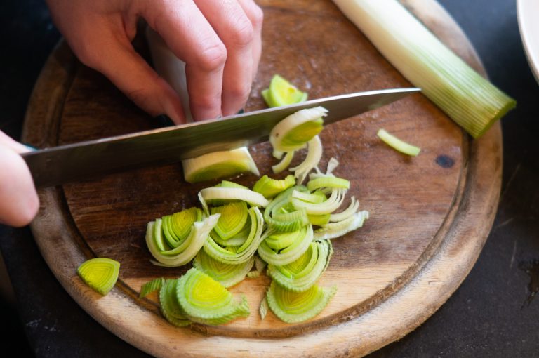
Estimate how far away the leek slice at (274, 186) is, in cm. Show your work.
Opposite edges: (253, 185), (294, 184)
Real size ~ 2.1 cm
Size in the image = sqrt((294 - 253)**2 + (185 - 184)**2) = 41 px
Focal length ~ 890 px
Depth = focal length * real size / size in the image = 890 * 2.1 / 41 = 45.6 cm
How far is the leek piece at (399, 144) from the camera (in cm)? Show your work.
Opposite edges: (377, 132), (418, 154)
Real size ~ 2.5 cm
Size in the image = sqrt((418 - 377)**2 + (154 - 132)**2) = 47 px
Depth = focal length * real size / size in the image = 890 * 2.5 / 47 = 47.3 cm
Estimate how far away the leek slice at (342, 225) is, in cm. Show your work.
Opposite edges: (314, 238), (369, 216)
Real size ~ 3.0 cm
Size in the image = sqrt((369 - 314)**2 + (238 - 216)**2) = 59 px
Depth = focal length * real size / size in the image = 890 * 3.0 / 59 = 45.3 cm
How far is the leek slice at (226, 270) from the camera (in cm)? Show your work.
Opposite edges: (193, 261), (251, 269)
Real size ~ 2.8 cm
Size in the image = sqrt((251 - 193)**2 + (269 - 261)**2) = 59 px
Depth = focal length * real size / size in the image = 890 * 2.8 / 59 = 42.2 cm
